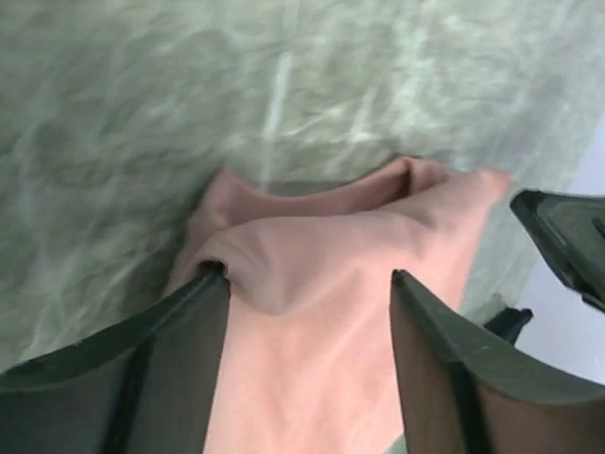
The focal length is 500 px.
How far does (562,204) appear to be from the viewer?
27.4 centimetres

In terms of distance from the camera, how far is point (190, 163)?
175 millimetres

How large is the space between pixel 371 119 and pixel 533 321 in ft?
2.132

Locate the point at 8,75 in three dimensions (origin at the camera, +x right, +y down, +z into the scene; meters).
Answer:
(-0.071, -0.037, 0.123)

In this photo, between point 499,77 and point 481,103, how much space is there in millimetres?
26

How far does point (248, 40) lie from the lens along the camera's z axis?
17.1 cm

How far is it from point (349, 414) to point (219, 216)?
0.476 feet

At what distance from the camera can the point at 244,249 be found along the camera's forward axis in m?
0.161

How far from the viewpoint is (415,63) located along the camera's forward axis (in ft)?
0.837

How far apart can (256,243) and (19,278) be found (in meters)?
0.069

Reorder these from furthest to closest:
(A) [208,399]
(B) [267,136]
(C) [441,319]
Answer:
(B) [267,136]
(A) [208,399]
(C) [441,319]

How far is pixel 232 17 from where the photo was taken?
0.163 metres

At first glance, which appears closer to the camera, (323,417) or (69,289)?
(69,289)

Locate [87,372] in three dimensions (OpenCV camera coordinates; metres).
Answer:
(-0.030, 0.021, 0.073)

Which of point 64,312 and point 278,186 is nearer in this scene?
point 64,312

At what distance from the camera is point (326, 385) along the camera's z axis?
242mm

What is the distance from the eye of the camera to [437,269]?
230 millimetres

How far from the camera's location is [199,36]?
0.157 meters

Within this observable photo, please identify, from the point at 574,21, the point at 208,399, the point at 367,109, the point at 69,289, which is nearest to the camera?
the point at 208,399

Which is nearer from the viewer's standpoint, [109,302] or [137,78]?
[137,78]

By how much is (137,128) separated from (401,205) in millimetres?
130

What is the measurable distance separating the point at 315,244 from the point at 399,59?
0.117 metres

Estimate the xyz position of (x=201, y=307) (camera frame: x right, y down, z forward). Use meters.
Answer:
(-0.024, 0.019, 0.121)
